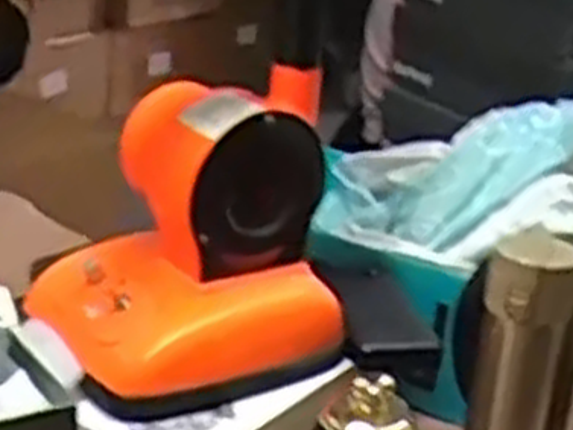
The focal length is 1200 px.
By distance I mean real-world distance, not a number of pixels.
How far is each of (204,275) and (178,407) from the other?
4.03 inches

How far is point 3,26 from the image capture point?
6.668 ft

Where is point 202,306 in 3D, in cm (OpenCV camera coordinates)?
(-6.2, 6.7, 88.6)

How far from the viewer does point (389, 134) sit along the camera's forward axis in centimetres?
147.1

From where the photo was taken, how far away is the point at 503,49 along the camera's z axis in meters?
1.28

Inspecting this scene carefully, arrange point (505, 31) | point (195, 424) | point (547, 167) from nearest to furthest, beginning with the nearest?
1. point (195, 424)
2. point (547, 167)
3. point (505, 31)

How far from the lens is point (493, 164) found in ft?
3.61

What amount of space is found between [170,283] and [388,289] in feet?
0.87

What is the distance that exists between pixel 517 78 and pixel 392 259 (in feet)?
0.97

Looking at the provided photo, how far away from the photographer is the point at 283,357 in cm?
91.1

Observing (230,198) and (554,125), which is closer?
(230,198)

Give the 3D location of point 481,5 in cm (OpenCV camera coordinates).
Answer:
(20.7, -22.3, 129.9)

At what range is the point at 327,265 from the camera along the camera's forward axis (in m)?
1.12

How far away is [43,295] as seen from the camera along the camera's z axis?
36.67 inches

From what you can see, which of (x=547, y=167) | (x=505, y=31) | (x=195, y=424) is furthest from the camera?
(x=505, y=31)

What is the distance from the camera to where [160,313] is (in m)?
0.88

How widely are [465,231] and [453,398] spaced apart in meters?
0.15

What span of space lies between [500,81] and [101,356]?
2.022ft

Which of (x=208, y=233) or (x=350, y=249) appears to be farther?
(x=350, y=249)

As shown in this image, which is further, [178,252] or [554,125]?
[554,125]

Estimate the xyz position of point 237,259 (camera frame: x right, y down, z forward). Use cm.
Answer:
(-3.7, 3.3, 90.3)

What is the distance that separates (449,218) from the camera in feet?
3.51

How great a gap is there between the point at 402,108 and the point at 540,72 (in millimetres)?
231
